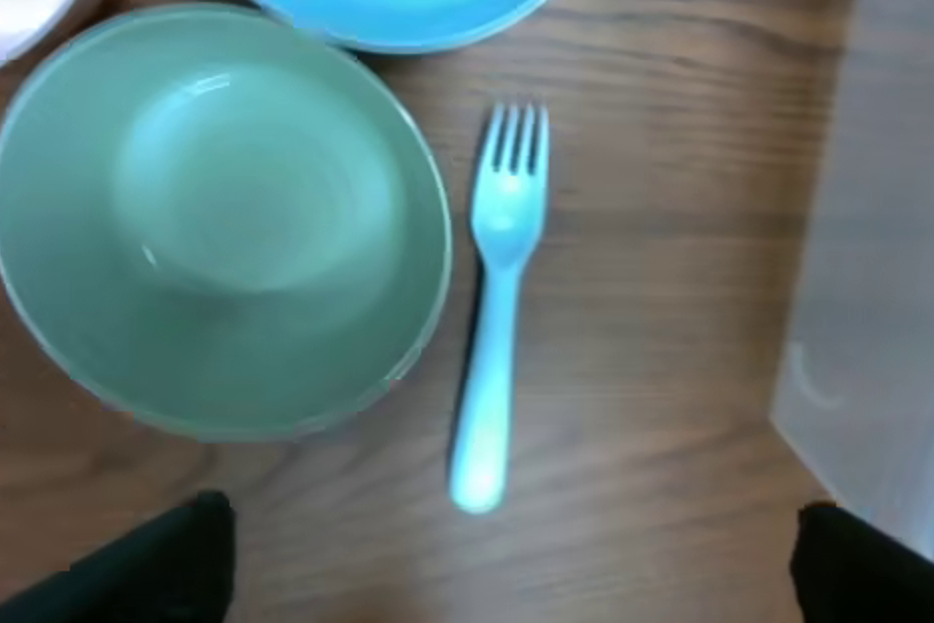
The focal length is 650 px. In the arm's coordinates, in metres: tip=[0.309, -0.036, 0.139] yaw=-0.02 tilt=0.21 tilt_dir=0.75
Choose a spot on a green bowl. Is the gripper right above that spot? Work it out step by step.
Green bowl: at (218, 222)
Going straight down, the gripper lands at: (454, 264)
Offset right in the image ≈ -0.078 m
Offset up in the image ≈ 0.017 m
Image right, in the arm's axes = (cos(yaw), sin(yaw)) = (cos(-0.02), sin(-0.02)) = (1.000, -0.020)
Image up, in the arm's axes = (-sin(yaw), cos(yaw)) = (0.020, 1.000)
Move = offset right × image right + offset up × image up = -0.078 × (1.000, -0.020) + 0.017 × (0.020, 1.000) = (-0.078, 0.019) m
Target = tip + move = (0.309, -0.036) + (-0.078, 0.019) = (0.231, -0.017) m
Length of the move = √((-0.078)² + 0.019²) = 0.080 m
Lined up (within 0.02 m)? 0.080 ≥ 0.02, so no
